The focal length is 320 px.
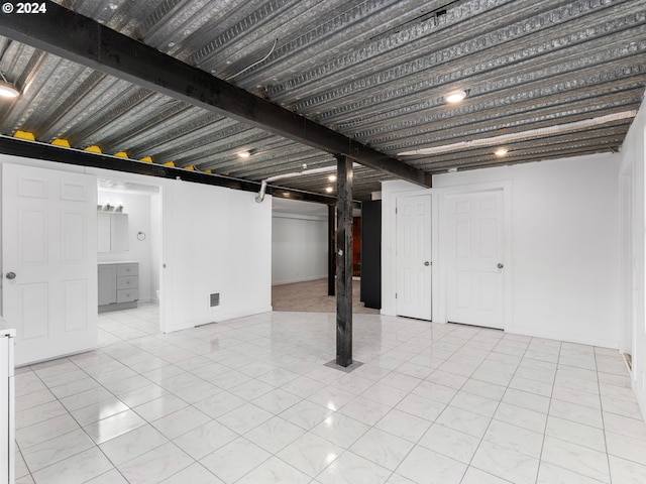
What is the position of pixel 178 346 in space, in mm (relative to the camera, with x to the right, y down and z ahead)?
(-1884, 1359, 4172)

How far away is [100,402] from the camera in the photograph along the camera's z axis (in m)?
2.69

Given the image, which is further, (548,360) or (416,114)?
(548,360)

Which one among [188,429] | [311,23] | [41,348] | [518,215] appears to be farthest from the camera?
[518,215]

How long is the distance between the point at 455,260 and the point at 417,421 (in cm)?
335

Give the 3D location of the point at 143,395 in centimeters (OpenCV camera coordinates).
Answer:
(-157, 135, 282)

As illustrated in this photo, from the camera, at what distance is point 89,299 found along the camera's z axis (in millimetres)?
3959

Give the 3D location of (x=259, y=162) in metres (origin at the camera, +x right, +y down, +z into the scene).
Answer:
(-0.94, -1.18, 4.79)

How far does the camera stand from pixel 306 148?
3994mm

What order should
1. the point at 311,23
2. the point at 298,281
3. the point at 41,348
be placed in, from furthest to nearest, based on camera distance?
the point at 298,281, the point at 41,348, the point at 311,23

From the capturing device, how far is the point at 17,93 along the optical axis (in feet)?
8.13

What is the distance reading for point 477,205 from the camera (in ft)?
16.5

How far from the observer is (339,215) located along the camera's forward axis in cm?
362

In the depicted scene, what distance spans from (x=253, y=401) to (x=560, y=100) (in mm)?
3552

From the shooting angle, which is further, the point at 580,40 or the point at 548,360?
the point at 548,360

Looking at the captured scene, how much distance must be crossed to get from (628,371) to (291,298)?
19.4 feet

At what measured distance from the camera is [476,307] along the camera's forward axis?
5043mm

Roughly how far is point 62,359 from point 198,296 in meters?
1.87

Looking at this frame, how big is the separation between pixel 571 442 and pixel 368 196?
6.90 meters

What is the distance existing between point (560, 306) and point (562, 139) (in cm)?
225

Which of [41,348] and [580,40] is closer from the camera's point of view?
[580,40]

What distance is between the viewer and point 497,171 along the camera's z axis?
4.82 metres

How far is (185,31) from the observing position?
1805 mm
